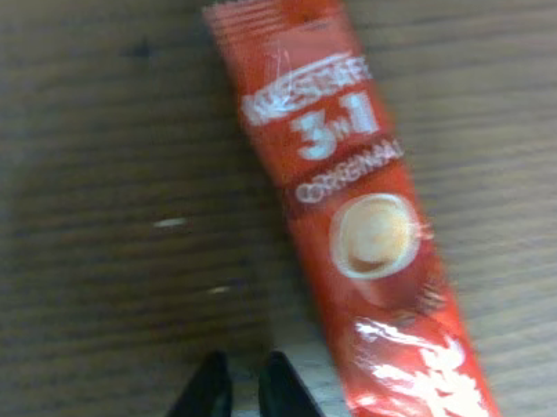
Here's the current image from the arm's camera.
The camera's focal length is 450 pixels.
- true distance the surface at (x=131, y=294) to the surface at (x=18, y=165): 4 cm
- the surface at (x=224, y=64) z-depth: 9 cm
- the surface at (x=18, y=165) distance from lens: 9 cm
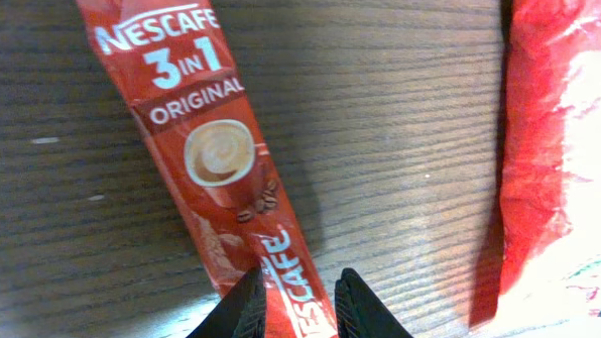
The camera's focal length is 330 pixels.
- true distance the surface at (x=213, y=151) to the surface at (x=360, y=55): 6 cm
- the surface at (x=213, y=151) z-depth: 8 cm
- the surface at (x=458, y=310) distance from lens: 14 cm
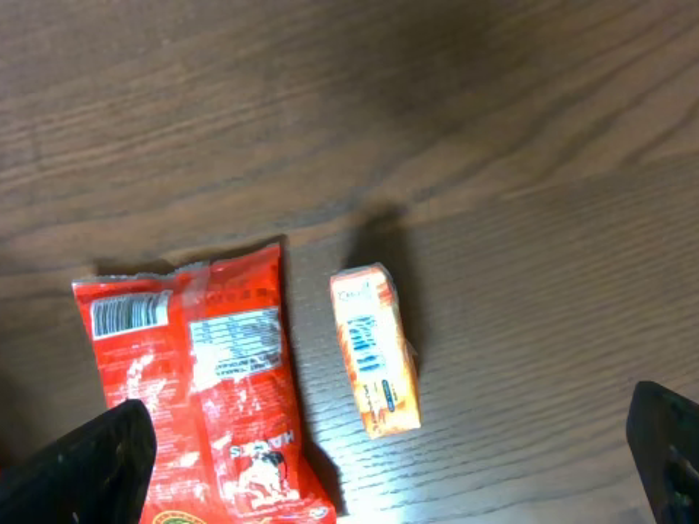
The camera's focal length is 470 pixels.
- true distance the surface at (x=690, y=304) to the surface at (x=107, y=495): 28 cm
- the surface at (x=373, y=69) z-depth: 26 cm
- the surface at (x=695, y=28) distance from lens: 24 cm
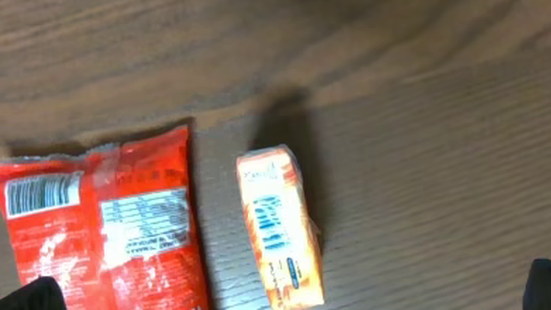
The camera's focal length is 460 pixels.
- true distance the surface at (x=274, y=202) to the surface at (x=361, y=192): 7 cm
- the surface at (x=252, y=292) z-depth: 26 cm
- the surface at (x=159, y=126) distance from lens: 26 cm
